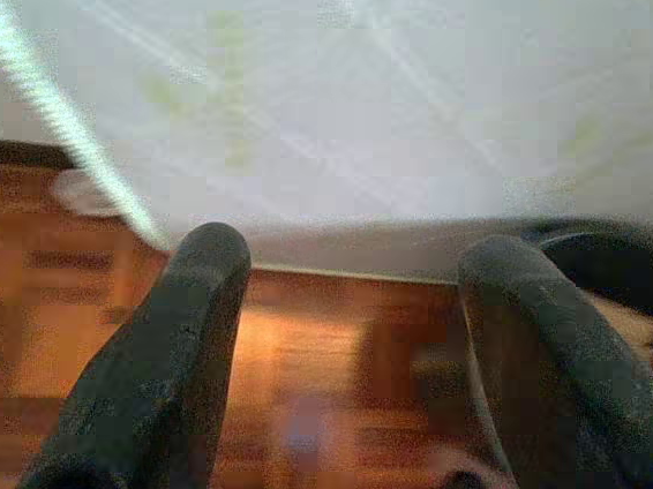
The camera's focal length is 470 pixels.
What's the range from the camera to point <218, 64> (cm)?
Somewhere near 26.7cm.
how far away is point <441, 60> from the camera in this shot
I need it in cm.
Approximately 25.6cm.
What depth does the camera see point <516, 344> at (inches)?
It's 3.0in away.
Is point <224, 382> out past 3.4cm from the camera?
Yes.
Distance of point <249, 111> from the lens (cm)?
Estimated at 31.1cm.
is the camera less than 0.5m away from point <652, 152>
Yes.
